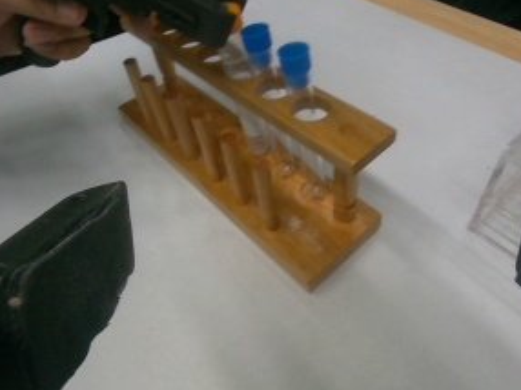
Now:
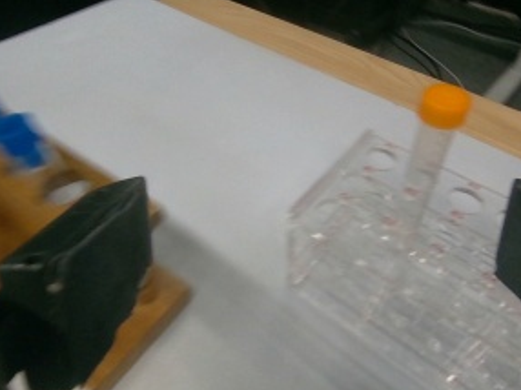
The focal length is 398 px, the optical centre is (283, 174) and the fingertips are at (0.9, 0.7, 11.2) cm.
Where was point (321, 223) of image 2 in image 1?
out of view
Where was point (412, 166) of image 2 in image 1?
out of view
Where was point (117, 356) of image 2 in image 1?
[328, 258]
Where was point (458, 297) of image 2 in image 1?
out of view
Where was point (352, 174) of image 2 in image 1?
out of view
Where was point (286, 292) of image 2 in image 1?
[466, 234]
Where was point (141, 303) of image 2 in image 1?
[344, 221]
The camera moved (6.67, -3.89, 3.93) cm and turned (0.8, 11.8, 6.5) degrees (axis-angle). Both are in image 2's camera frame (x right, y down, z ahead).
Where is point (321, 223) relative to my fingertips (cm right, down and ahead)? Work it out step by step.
Match in image 1: out of view, so can't triangulate
Depth by eye ≈ 18.7 cm
Right of the camera = (x - centre x) × depth / focal length = (321 - 283) × 18.7 / 398 = 1.8 cm
Down from the camera = (y - centre y) × depth / focal length = (223 - 174) × 18.7 / 398 = 2.3 cm
Offset = (right, down, depth) - fingertips = (1.8, 2.3, 18.7) - (0.9, 0.7, 11.2) = (0.9, 1.6, 7.5) cm
Would the fingertips close on that exact spot? no
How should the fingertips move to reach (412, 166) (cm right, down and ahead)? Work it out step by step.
Match in image 1: out of view, so can't triangulate
Depth by eye ≈ 19.9 cm
Right of the camera = (x - centre x) × depth / focal length = (412 - 283) × 19.9 / 398 = 6.5 cm
Down from the camera = (y - centre y) × depth / focal length = (166 - 174) × 19.9 / 398 = -0.4 cm
Offset = (right, down, depth) - fingertips = (6.5, -0.4, 19.9) - (0.9, 0.7, 11.2) = (5.6, -1.1, 8.7) cm
Would the fingertips close on that exact spot? no
